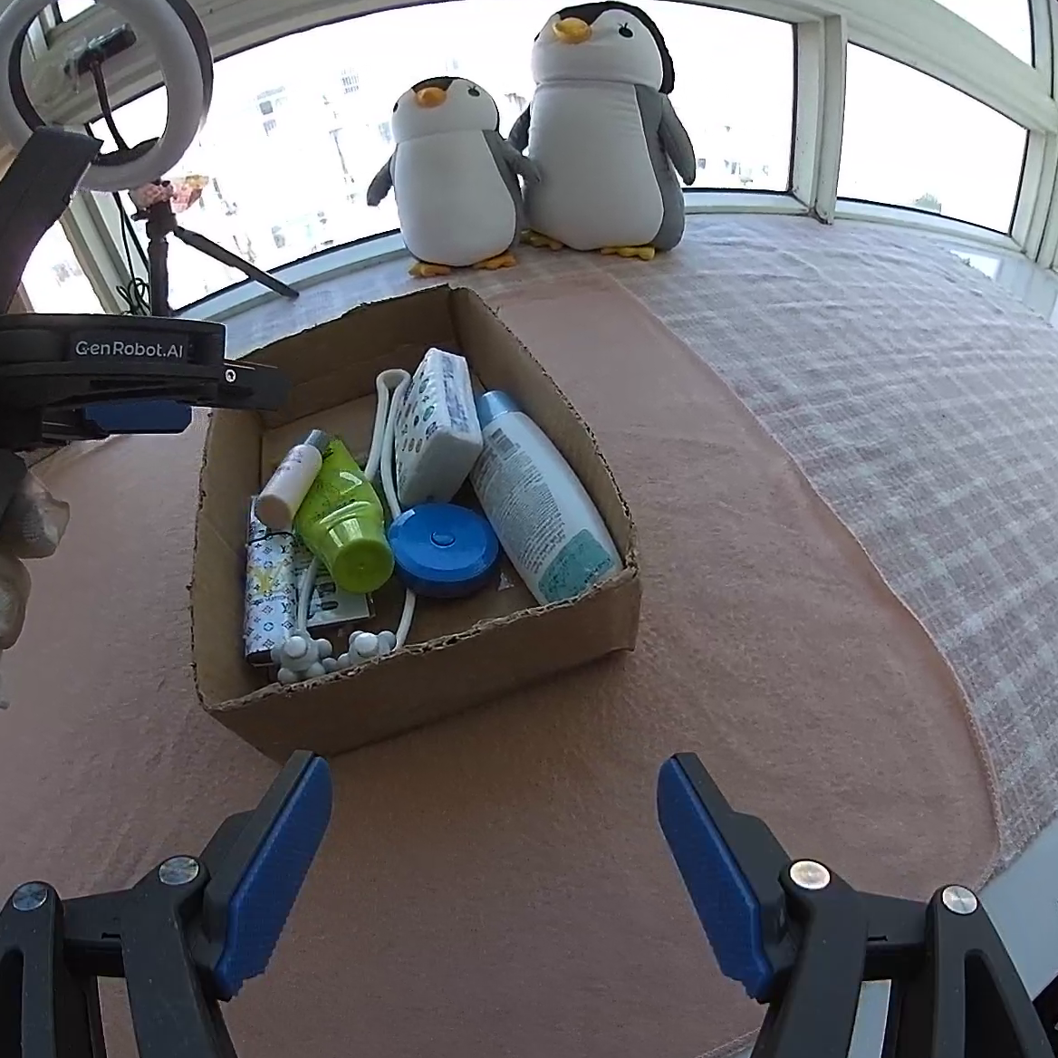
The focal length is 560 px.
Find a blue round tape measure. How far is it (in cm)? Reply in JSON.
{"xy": [445, 550], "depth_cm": 23.8}
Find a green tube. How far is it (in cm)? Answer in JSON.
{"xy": [344, 520], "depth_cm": 22.7}
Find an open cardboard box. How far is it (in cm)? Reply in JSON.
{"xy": [418, 699], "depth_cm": 19.7}
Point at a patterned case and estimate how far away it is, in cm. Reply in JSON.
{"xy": [271, 591], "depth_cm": 22.9}
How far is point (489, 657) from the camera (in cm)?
18.6
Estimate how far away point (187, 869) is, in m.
0.070
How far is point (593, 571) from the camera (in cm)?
19.9
